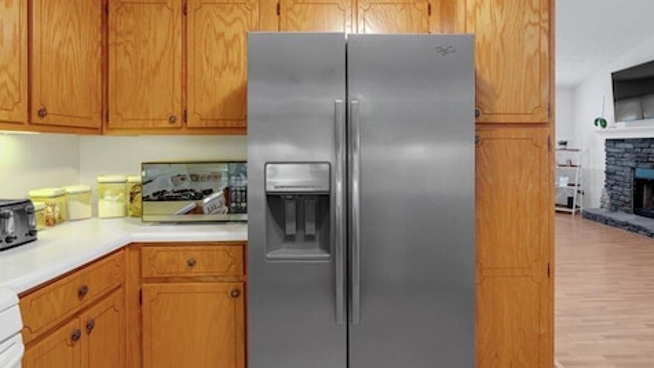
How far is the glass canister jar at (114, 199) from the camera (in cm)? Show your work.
Edge pixels: (111, 175), (111, 218)
Actual span ≈ 26.0 cm
Apparent span = 218 − 175 = 43 px
Focal length ≈ 380 px
Distance from the camera = focal length × actual span ÷ apparent span = 380 × 26.0 ÷ 43 = 229.8 cm
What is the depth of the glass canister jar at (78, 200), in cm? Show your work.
Edge pixels: (78, 184), (78, 220)
Actual span ≈ 20.8 cm
Apparent span = 220 − 184 = 36 px
Distance from the camera = focal length × actual span ÷ apparent span = 380 × 20.8 ÷ 36 = 219.6 cm
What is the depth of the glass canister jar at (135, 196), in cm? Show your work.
Edge pixels: (134, 175), (135, 217)
Actual span ≈ 25.8 cm
Apparent span = √((135 − 134)² + (217 − 175)²) = 42 px
Distance from the camera = focal length × actual span ÷ apparent span = 380 × 25.8 ÷ 42 = 233.4 cm
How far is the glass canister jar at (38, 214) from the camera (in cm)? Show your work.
Edge pixels: (38, 200), (43, 228)
Actual span ≈ 15.0 cm
Apparent span = √((43 − 38)² + (228 − 200)²) = 28 px
Distance from the camera = focal length × actual span ÷ apparent span = 380 × 15.0 ÷ 28 = 203.6 cm
